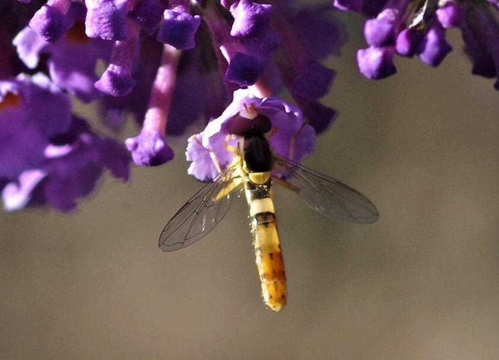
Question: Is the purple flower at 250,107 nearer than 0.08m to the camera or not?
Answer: yes

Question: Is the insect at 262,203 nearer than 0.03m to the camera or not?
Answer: no

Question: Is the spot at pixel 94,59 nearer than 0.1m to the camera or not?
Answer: yes

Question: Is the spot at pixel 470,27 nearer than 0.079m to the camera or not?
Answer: yes

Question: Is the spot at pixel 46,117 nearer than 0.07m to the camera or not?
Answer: yes

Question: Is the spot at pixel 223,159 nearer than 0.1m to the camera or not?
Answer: yes

